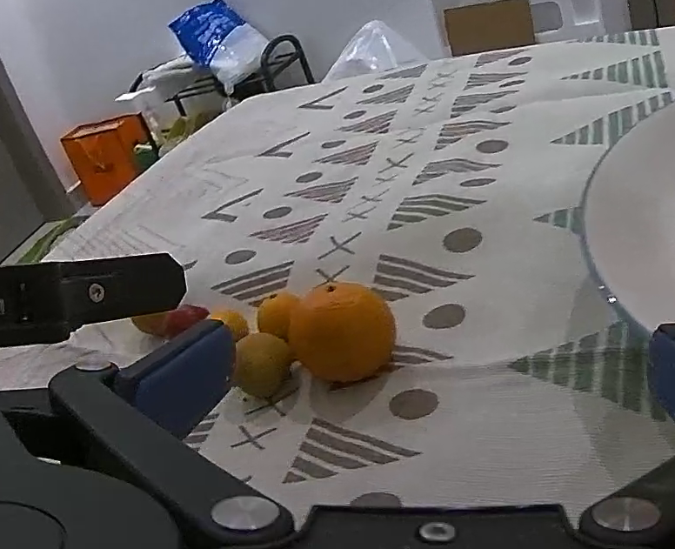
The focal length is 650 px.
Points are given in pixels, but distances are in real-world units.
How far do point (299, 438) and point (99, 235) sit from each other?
29.7 centimetres

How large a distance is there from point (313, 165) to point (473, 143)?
11.5cm

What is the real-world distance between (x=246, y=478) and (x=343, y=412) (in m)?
0.045

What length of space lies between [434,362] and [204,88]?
1907mm

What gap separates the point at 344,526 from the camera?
61mm

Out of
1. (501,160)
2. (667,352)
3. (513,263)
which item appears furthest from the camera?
(501,160)

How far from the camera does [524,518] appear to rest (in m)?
0.060

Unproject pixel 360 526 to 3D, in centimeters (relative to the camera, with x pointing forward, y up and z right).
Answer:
(6.1, -2.5, 0.2)

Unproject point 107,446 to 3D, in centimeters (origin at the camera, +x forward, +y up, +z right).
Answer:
(7.5, -2.2, -2.8)

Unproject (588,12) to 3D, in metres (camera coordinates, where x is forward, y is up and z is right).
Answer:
(1.470, 0.662, 0.633)

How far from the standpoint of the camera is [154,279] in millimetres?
200

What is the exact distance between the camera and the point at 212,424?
0.878 ft

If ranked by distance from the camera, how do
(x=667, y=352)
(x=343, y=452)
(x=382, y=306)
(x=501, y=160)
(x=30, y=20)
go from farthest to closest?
(x=30, y=20), (x=501, y=160), (x=382, y=306), (x=343, y=452), (x=667, y=352)

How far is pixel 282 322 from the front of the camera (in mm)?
280

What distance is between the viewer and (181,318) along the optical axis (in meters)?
0.310

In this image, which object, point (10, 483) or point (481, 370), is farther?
point (481, 370)

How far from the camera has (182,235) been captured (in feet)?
1.366

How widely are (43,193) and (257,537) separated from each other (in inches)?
115.25

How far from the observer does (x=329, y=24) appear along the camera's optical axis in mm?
1843

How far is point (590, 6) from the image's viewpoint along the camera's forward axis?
1.457 metres

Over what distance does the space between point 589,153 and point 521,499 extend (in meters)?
0.200

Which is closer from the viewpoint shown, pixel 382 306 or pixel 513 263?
pixel 382 306
